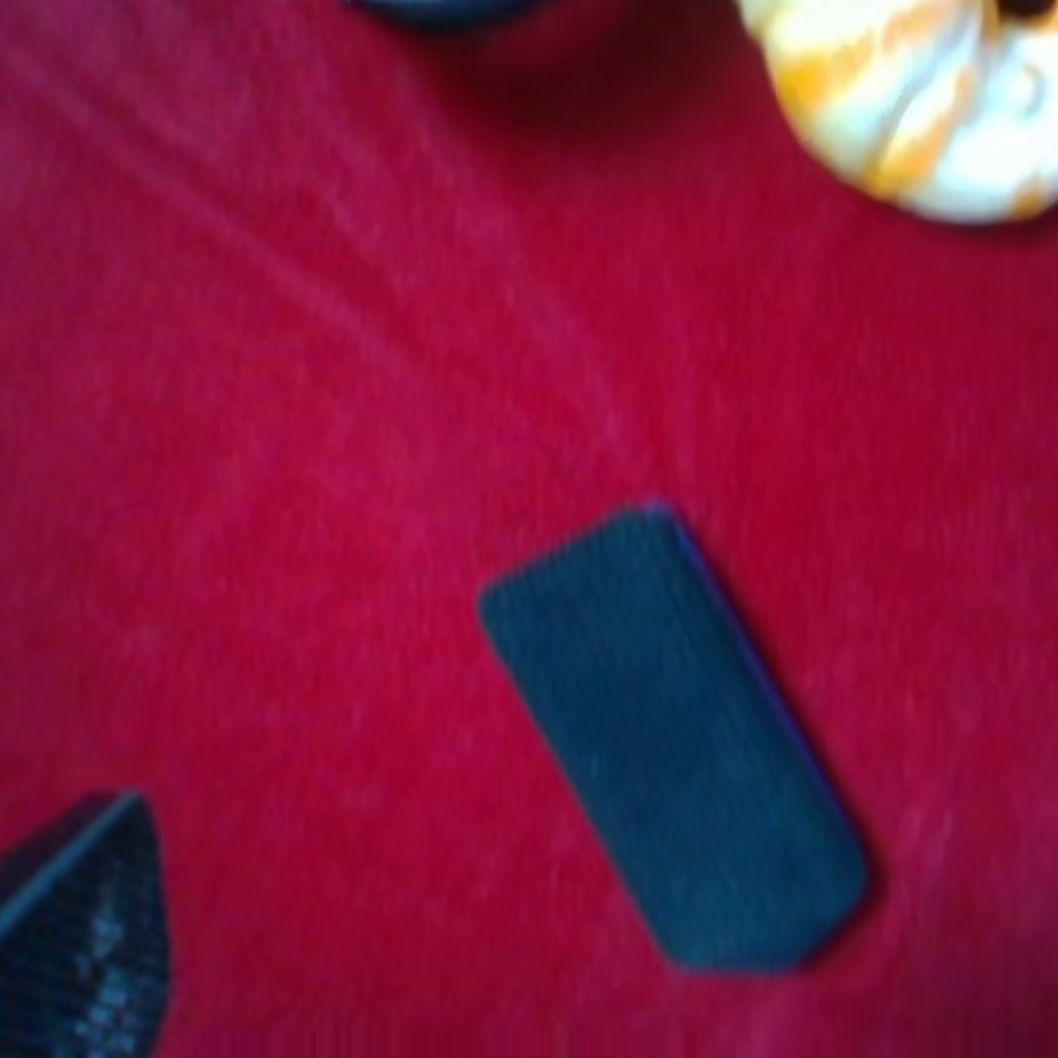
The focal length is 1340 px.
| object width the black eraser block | 55 mm |
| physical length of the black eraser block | 117 mm |
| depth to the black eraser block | 318 mm |
